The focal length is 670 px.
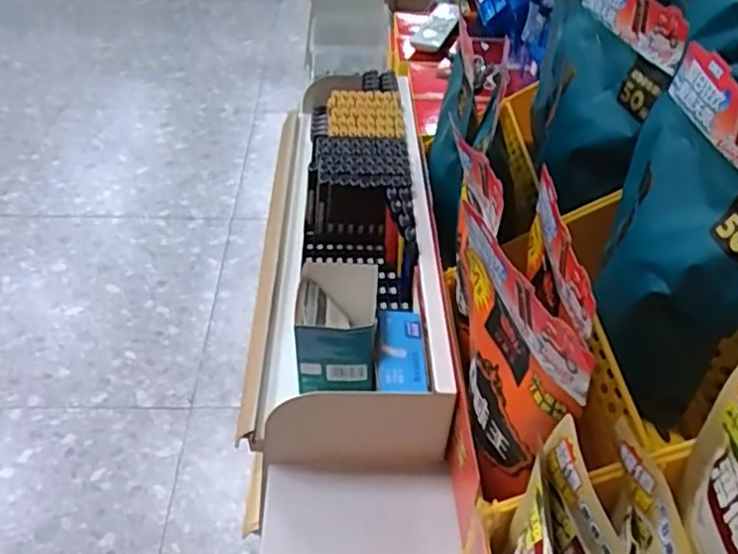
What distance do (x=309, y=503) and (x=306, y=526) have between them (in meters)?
0.021

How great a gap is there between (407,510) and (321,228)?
0.351 metres

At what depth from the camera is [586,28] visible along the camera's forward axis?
0.630 m

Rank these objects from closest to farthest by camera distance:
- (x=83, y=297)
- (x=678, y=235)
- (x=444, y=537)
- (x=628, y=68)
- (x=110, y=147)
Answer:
(x=678, y=235), (x=444, y=537), (x=628, y=68), (x=83, y=297), (x=110, y=147)

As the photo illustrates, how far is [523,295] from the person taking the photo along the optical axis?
393 millimetres

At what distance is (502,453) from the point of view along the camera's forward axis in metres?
0.459

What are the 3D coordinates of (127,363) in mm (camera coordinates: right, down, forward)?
(-631, 227, 1738)

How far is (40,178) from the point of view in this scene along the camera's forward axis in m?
2.396

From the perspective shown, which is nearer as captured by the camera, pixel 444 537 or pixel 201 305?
pixel 444 537

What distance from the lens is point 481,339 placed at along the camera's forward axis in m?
0.470

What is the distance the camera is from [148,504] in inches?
55.79

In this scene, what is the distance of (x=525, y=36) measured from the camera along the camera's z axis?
1.066 m

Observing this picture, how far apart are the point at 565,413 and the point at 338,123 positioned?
0.548m

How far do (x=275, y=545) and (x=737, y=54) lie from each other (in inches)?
24.03

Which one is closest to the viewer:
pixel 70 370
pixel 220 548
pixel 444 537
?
pixel 444 537

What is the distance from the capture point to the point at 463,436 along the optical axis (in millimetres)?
534

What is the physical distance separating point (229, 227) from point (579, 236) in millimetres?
1730

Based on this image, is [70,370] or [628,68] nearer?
[628,68]

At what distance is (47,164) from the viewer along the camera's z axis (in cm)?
250.0

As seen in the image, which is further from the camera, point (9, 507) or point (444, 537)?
point (9, 507)

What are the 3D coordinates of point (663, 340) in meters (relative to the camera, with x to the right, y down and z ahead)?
(0.212, 0.045, 0.479)

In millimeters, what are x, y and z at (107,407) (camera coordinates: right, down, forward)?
(-626, 313, 1593)

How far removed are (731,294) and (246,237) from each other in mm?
1897
